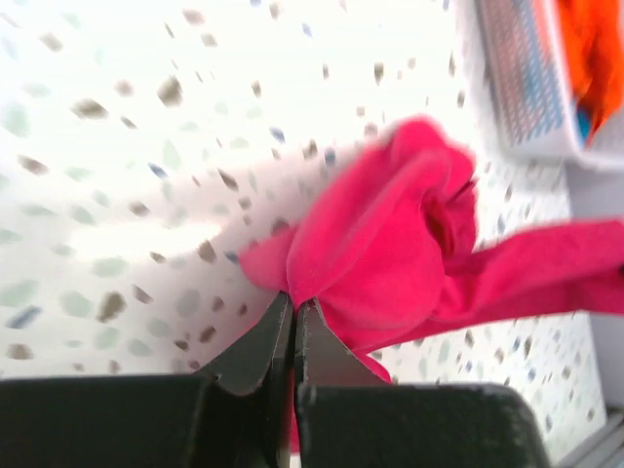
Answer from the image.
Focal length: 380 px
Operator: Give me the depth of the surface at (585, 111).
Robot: 574 mm
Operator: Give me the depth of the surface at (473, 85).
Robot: 511 mm
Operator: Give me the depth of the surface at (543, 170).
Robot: 585 mm
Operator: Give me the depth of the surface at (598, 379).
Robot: 598 mm
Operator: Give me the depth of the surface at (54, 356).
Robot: 229 mm
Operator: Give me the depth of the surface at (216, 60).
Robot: 312 mm
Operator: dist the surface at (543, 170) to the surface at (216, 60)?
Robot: 514 mm
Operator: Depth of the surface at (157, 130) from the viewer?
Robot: 279 mm
